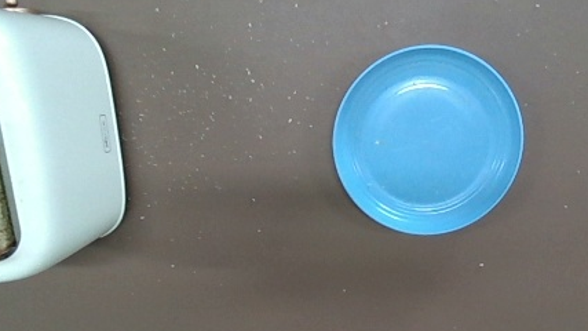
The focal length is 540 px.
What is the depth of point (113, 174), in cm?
54.6
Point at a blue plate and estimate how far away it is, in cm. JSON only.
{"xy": [428, 138], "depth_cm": 57.1}
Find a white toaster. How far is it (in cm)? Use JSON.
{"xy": [33, 66], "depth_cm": 42.2}
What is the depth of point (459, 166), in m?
0.577
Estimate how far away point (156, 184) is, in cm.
58.6
